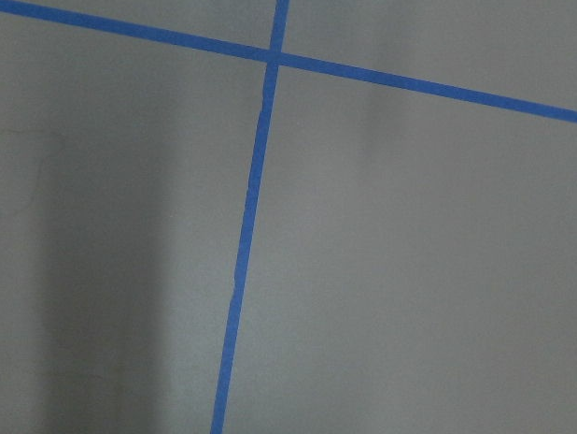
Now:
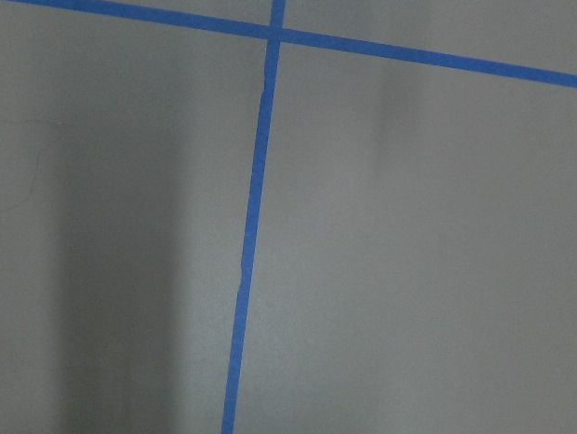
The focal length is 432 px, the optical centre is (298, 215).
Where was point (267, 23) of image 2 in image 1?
[267, 47]
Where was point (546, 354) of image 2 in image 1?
[519, 364]
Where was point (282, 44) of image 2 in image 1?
[280, 67]
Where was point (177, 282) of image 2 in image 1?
[172, 291]
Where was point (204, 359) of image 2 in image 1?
[196, 366]
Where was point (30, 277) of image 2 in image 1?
[26, 283]
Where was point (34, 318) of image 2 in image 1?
[28, 324]
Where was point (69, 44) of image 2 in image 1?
[76, 59]
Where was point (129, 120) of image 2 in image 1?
[131, 133]
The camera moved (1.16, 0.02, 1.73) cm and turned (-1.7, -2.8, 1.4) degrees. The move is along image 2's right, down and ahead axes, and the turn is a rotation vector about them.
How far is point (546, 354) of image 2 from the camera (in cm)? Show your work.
In image 1: (519, 364)
Lens distortion: small
Corrected for the turn = (519, 364) rotated by (1.7, 2.8, -1.4) degrees = (548, 348)
Shift in y = 348 - 354 = -6 px, too small to triangulate
Estimated depth ≈ 38.2 cm
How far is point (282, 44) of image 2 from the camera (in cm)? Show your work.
In image 1: (280, 67)
Lens distortion: small
Corrected for the turn = (280, 67) rotated by (1.7, 2.8, -1.4) degrees = (297, 53)
Shift in x = 297 - 282 = 15 px
Pixels from centre = 297 - 298 = -1 px
Depth = (focal length * move right - pixels from centre * move ahead) / shift = (432 * 1.16 - (-1) * 1.73) / 15 = (501.12 - (-1.73)) / 15 = 502.85 / 15 = 33.5 cm
